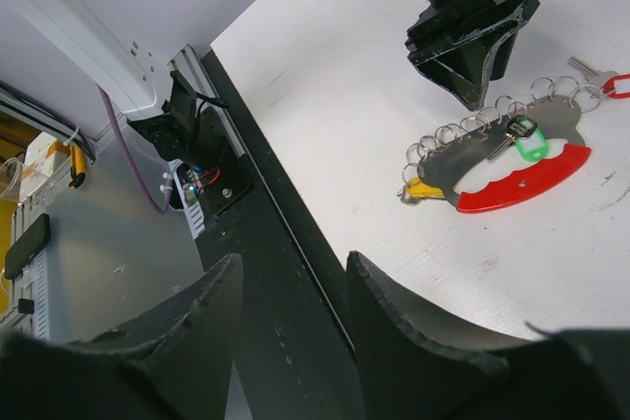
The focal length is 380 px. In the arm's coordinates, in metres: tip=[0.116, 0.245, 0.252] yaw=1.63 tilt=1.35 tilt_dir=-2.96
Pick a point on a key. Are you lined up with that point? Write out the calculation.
Key: pixel (521, 126)
Spot straight below the gripper: (432, 330)
Offset right in the image ≈ 0.112 m
Offset up in the image ≈ 0.177 m
Image right, in the arm's axes = (cos(yaw), sin(yaw)) = (cos(1.63), sin(1.63)) = (-0.059, 0.998)
Image up, in the arm's axes = (-sin(yaw), cos(yaw)) = (-0.998, -0.059)
Move = offset right × image right + offset up × image up = 0.112 × (-0.059, 0.998) + 0.177 × (-0.998, -0.059) = (-0.183, 0.101) m
Goal = tip + move = (0.116, 0.245) + (-0.183, 0.101) = (-0.067, 0.346) m
Length of the move = √((-0.183)² + 0.101²) = 0.209 m
Lined up (within 0.02 m)? 0.209 ≥ 0.02, so no
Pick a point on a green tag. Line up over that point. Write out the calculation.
Green tag: pixel (532, 146)
Spot straight below the gripper: (432, 330)
Offset right in the image ≈ 0.114 m
Offset up in the image ≈ 0.154 m
Image right, in the arm's axes = (cos(yaw), sin(yaw)) = (cos(1.63), sin(1.63)) = (-0.059, 0.998)
Image up, in the arm's axes = (-sin(yaw), cos(yaw)) = (-0.998, -0.059)
Move = offset right × image right + offset up × image up = 0.114 × (-0.059, 0.998) + 0.154 × (-0.998, -0.059) = (-0.160, 0.105) m
Goal = tip + move = (0.116, 0.245) + (-0.160, 0.105) = (-0.044, 0.350) m
Length of the move = √((-0.160)² + 0.105²) = 0.191 m
Lined up to begin with (within 0.02 m)? 0.191 ≥ 0.02, so no
